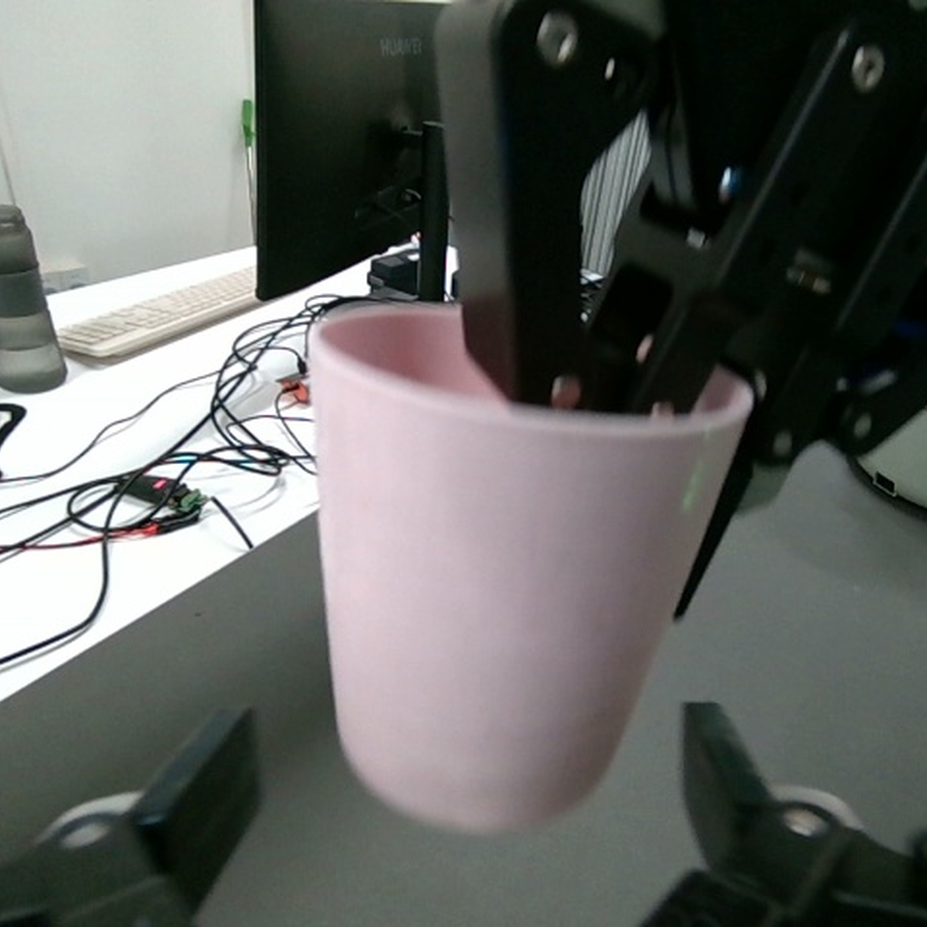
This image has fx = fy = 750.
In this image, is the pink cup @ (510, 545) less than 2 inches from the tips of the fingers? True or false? false
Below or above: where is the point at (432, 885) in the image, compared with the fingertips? below
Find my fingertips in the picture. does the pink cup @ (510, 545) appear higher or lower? higher
